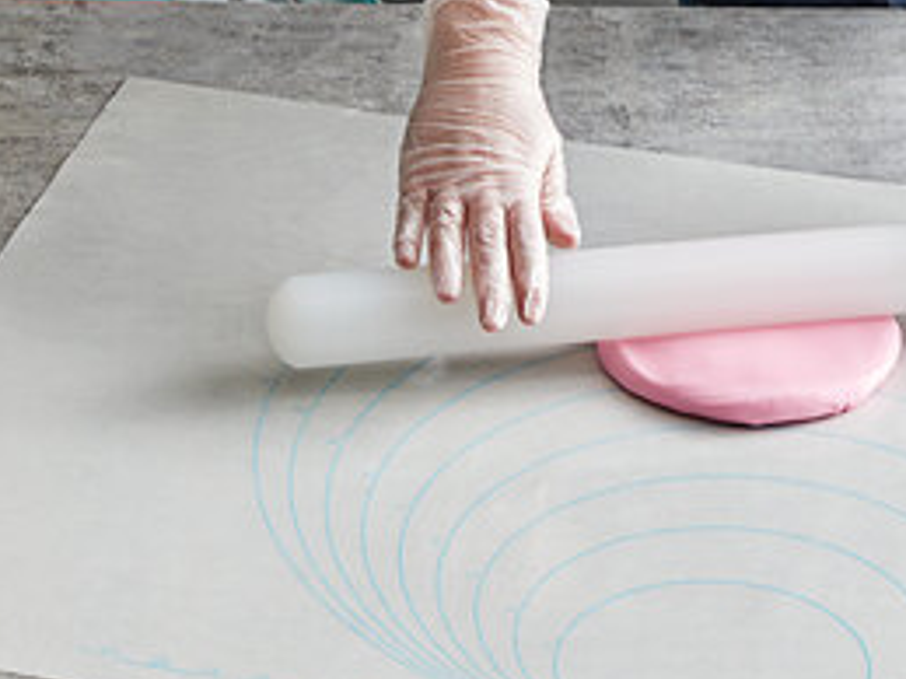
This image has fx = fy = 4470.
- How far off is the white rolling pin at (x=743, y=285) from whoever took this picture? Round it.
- Roughly 2.36 meters.
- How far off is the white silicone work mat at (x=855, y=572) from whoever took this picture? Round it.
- Roughly 2.22 meters.
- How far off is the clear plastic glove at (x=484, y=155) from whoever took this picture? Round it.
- Roughly 2.41 meters.
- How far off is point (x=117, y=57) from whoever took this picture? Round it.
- Roughly 2.67 meters.
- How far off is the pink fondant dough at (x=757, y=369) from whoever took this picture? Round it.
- Roughly 2.34 meters.
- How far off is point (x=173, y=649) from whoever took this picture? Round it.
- Roughly 2.16 meters.
